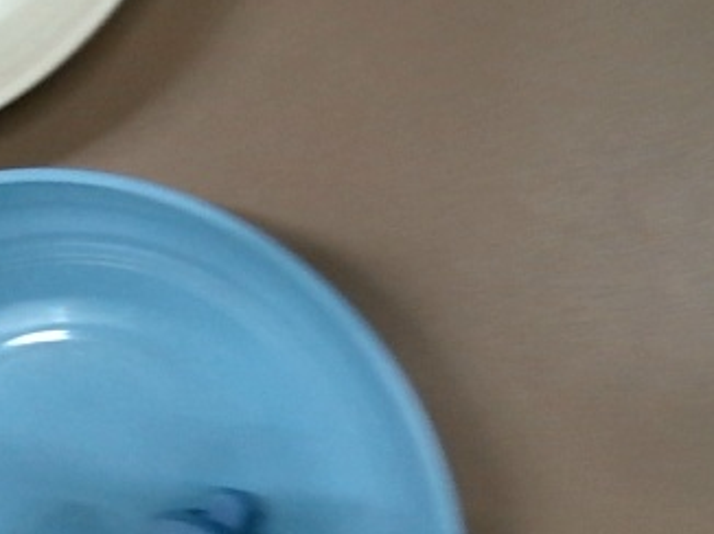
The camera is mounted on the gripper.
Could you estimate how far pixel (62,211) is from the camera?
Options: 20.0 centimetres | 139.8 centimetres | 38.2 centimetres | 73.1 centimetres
20.0 centimetres
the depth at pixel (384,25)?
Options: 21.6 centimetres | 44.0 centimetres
21.6 centimetres
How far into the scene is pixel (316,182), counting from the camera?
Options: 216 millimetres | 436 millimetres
216 millimetres
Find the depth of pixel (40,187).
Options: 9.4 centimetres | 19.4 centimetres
19.4 centimetres
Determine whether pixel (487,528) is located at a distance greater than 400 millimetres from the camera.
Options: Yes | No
No
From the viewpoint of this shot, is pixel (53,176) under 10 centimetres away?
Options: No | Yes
No
